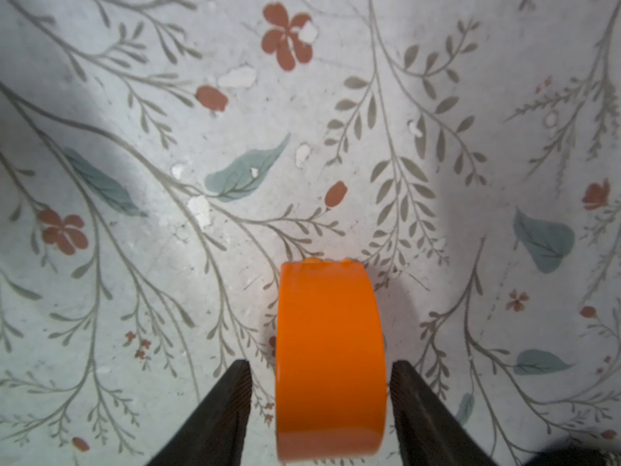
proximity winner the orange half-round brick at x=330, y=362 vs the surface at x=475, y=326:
orange half-round brick at x=330, y=362
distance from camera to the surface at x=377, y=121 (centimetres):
9
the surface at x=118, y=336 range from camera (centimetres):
11
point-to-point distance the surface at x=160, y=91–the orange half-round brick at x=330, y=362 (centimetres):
9
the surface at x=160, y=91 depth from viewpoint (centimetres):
8
